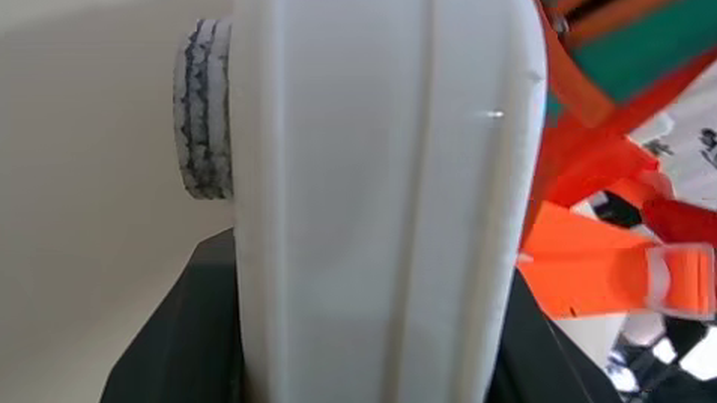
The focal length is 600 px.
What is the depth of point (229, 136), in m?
0.066
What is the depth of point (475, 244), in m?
0.058
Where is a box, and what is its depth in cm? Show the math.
Location: (384, 215)
Opposite edges: (238, 254), (516, 254)
Size in pixels = 516 - 238 = 278 px
Real size ≈ 2.8 cm
Depth = focal length * real size / size in pixels = 600 * 2.8 / 278 = 6.0 cm
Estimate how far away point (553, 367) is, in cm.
6.2
